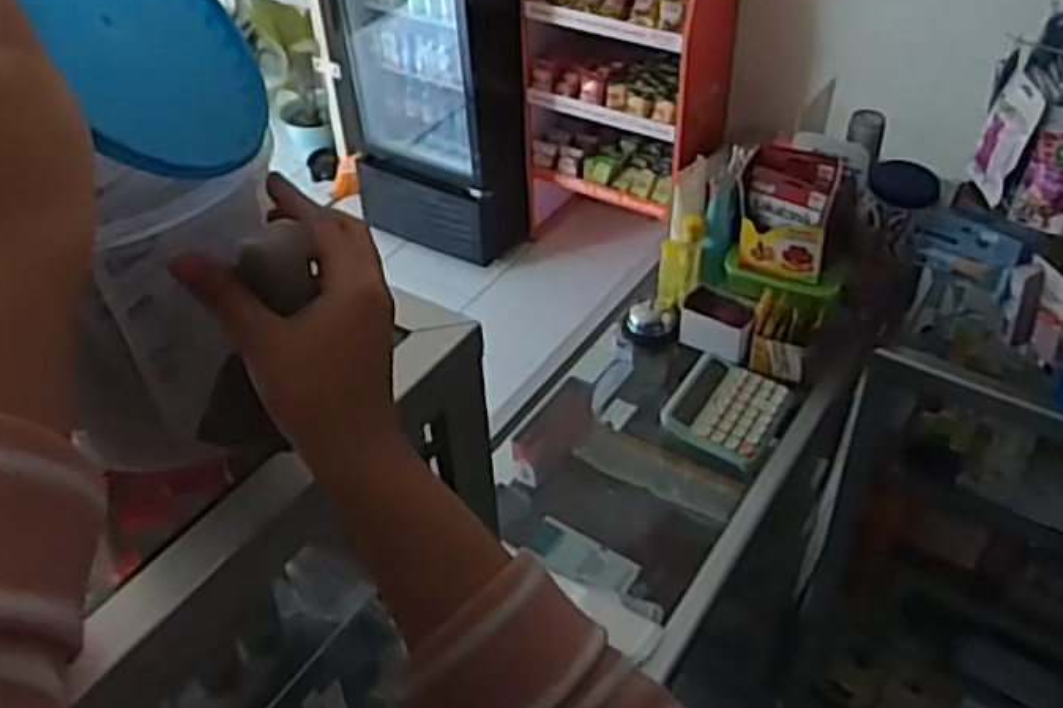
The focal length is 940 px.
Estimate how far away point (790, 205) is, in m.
1.214
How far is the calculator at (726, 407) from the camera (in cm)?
120.2
